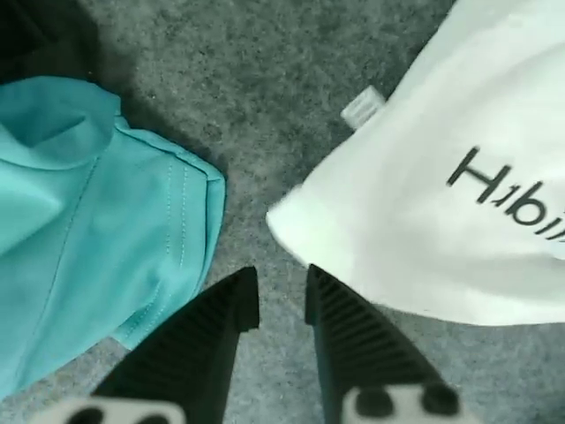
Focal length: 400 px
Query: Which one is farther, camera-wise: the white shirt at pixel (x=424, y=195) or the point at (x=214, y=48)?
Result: white shirt at pixel (x=424, y=195)
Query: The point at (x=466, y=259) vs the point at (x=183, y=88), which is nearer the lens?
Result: point at (x=183, y=88)
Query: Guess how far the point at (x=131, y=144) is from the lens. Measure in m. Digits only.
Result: 0.16
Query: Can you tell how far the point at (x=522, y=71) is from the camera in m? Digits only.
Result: 0.14
